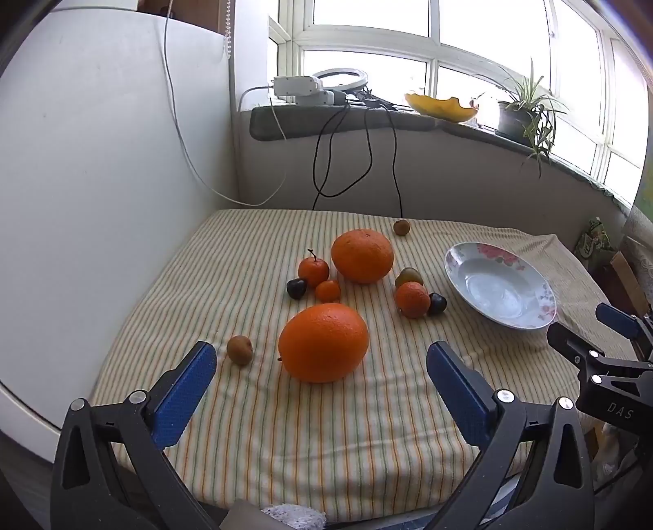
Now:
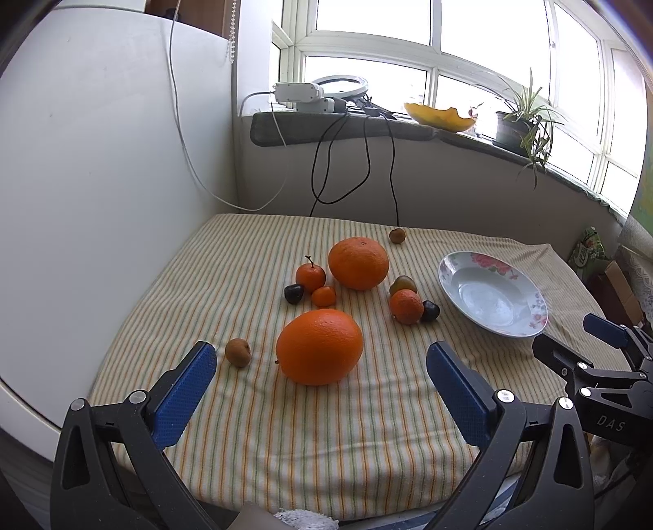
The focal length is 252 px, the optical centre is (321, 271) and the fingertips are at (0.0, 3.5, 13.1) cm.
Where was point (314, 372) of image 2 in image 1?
[318, 369]
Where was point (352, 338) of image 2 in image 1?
[356, 334]
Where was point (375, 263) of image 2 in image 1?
[379, 256]
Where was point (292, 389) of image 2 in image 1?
[295, 387]
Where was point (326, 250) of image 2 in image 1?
[329, 243]
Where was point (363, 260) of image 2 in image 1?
[367, 252]
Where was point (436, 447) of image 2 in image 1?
[445, 444]
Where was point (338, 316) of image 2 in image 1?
[342, 311]
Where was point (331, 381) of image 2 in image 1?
[336, 378]
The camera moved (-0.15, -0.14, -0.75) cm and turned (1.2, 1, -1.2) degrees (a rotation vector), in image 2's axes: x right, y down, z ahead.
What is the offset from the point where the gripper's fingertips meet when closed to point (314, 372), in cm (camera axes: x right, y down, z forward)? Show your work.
In image 1: (318, 369)
Lens distortion: small
With the camera's turn undone = (318, 369) rotated by (-1.2, -1, 1.2) degrees = (311, 375)
Parallax in x = 311 - 314 = -3 px, too small to triangulate
Depth ≈ 18.2 cm
Right of the camera ≈ -0.5 cm
Down from the camera ≈ 7.8 cm
From the fingertips = (right, down, depth) - fingertips = (-0.5, 7.8, 18.2) - (0.0, 3.5, 13.1) = (-0.5, 4.3, 5.1) cm
Would closing now pinch that exact spot? no
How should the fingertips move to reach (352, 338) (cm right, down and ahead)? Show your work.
In image 1: (356, 334)
Lens distortion: small
With the camera's turn undone = (356, 334) rotated by (-1.2, -1, 1.2) degrees = (350, 340)
Parallax in x = 350 - 352 = -2 px, too small to triangulate
Depth ≈ 19.2 cm
Right of the camera ≈ 2.4 cm
Down from the camera ≈ 5.3 cm
From the fingertips = (right, down, depth) - fingertips = (2.4, 5.3, 19.2) - (0.0, 3.5, 13.1) = (2.4, 1.8, 6.1) cm
Would closing now pinch that exact spot? no
